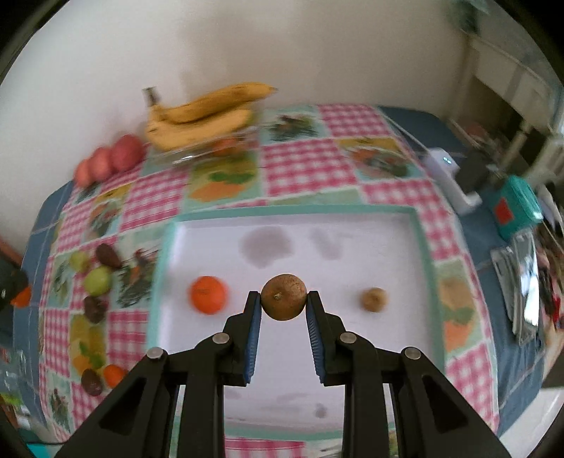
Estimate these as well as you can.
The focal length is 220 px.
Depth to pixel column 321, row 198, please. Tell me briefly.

Around 262 millimetres.

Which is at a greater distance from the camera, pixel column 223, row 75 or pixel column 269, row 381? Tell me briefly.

My answer is pixel column 223, row 75.

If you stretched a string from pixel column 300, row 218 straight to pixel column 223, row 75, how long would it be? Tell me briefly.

331 millimetres or so.

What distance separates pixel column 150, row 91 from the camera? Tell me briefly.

Around 236 millimetres.

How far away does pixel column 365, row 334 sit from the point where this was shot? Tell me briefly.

Looks like 189 millimetres.

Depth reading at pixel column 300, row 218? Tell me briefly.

243 millimetres, roughly.

